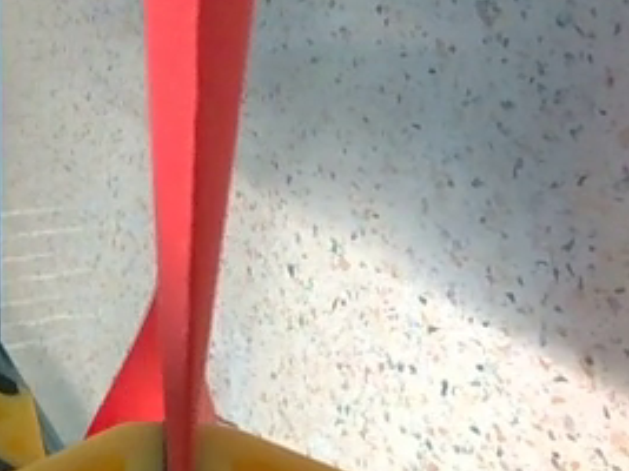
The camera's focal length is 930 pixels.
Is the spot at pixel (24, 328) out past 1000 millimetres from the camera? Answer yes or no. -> No.
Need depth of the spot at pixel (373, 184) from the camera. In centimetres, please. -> Approximately 25.6 centimetres.
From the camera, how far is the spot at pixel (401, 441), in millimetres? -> The spot at pixel (401, 441) sits about 260 millimetres away.
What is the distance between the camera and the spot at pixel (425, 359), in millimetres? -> The camera is 247 millimetres from the spot at pixel (425, 359).
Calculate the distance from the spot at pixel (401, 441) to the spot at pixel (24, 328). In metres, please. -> The distance is about 0.403 metres.
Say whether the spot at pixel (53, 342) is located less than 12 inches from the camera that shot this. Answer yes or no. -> No.
